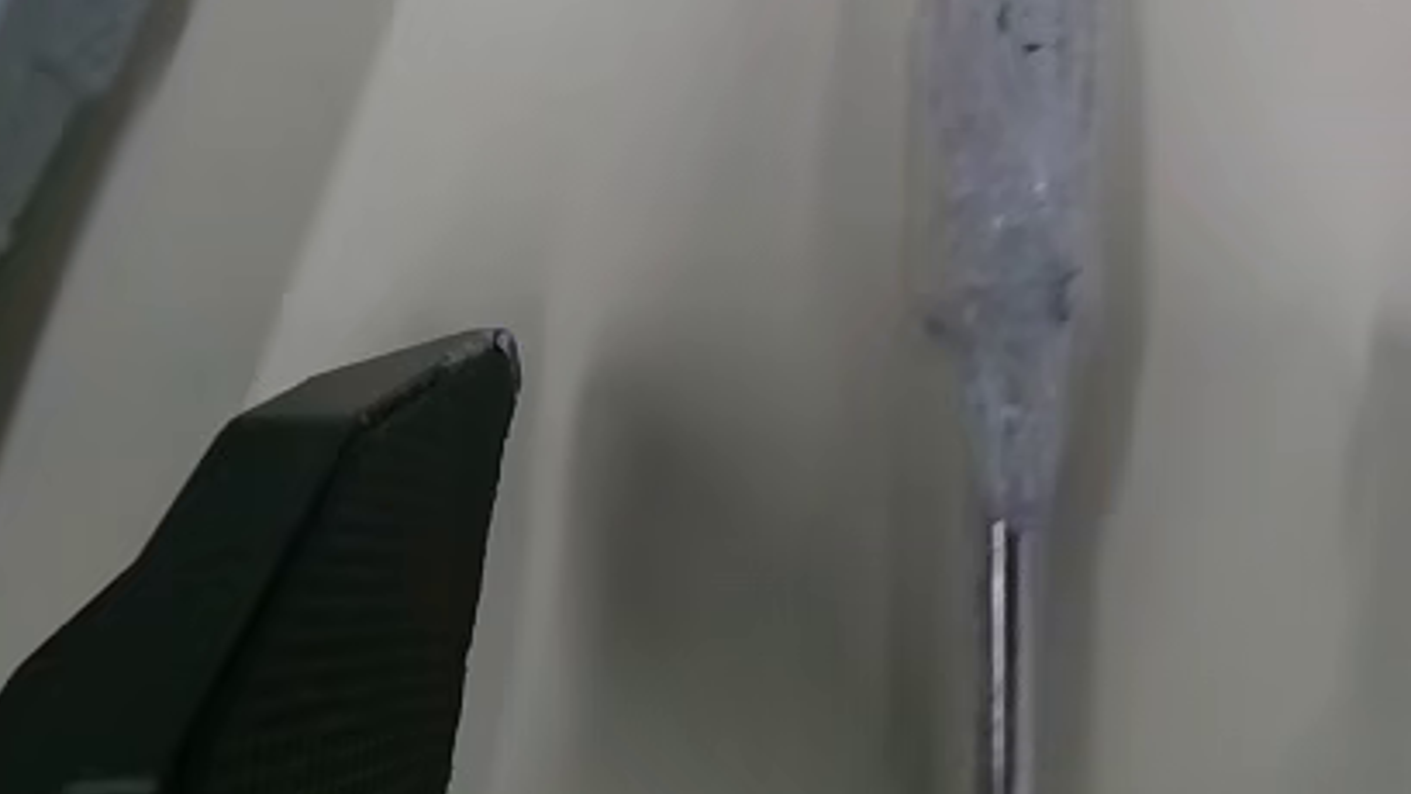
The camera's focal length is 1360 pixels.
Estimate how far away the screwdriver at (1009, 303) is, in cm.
11.3
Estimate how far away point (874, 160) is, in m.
0.115
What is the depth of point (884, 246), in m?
0.113
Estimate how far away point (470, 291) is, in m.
0.112
